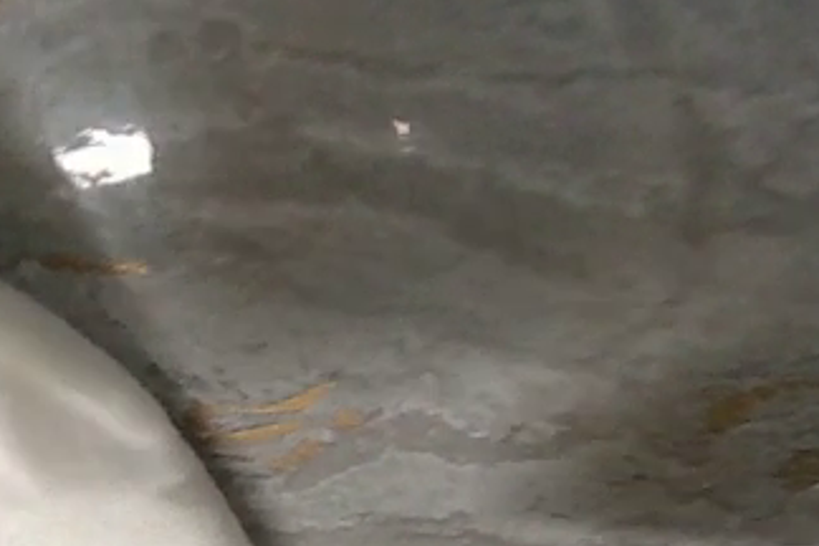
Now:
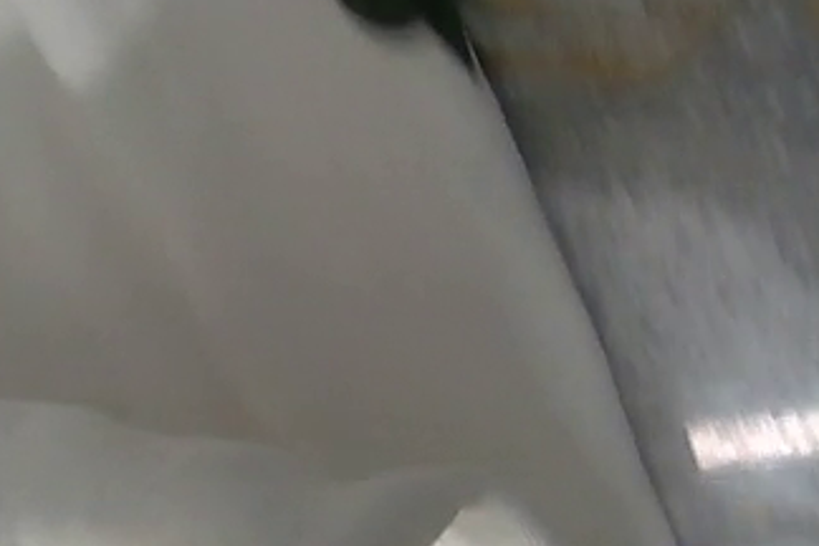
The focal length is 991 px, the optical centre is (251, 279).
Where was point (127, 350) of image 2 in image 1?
out of view
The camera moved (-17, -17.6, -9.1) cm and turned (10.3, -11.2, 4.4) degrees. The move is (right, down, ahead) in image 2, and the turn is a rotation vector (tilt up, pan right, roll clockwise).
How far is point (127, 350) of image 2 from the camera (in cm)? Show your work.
Same point in image 1: out of view, so can't triangulate
Depth by eye ≈ 18.1 cm
